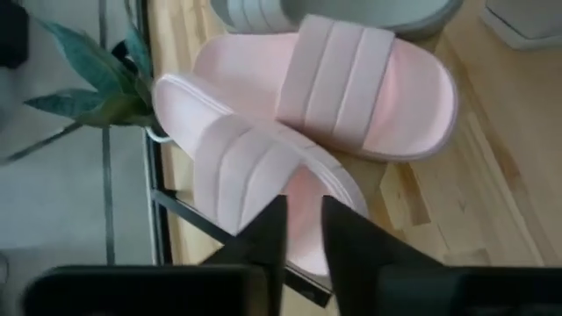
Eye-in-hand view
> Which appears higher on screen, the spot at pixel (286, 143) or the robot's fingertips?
the spot at pixel (286, 143)
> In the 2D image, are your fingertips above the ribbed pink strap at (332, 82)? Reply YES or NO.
NO
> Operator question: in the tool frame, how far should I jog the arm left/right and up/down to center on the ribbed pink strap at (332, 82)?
25 mm right / 38 mm up
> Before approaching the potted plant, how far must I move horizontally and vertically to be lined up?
210 mm left / 2 mm up
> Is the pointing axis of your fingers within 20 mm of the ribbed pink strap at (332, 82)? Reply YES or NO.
NO
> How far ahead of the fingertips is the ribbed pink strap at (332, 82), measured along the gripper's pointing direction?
113 mm
